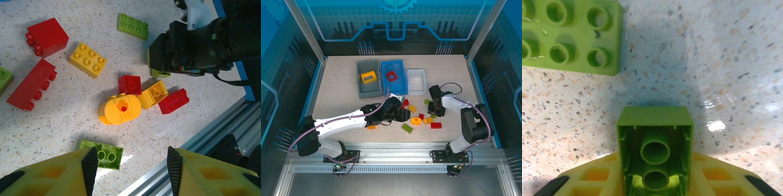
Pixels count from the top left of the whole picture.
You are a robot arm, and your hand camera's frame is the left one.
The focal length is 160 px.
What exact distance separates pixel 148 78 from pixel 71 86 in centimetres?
14.4

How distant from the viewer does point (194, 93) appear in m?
0.370

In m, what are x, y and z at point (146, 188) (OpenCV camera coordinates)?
(0.028, 0.161, 0.278)

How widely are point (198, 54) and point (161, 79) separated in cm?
12.0

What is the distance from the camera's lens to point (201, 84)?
15.27 inches

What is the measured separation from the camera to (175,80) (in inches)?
13.57

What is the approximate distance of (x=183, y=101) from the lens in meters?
0.319

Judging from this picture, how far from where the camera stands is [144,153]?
279 mm

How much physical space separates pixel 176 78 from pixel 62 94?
0.773 feet

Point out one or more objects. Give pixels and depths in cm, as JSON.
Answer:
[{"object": "flat green brick", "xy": [102, 153], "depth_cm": 22.5}]

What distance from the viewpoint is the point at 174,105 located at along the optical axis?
1.002ft

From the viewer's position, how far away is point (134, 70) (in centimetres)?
29.6

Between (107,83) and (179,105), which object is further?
(179,105)

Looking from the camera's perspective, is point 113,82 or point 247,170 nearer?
point 247,170

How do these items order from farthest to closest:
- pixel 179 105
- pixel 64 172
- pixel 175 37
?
pixel 179 105
pixel 175 37
pixel 64 172

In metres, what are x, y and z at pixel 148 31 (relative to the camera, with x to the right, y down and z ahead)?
(0.039, -0.137, 0.329)

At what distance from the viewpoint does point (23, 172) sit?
6.2 centimetres

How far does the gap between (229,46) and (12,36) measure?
0.271 metres
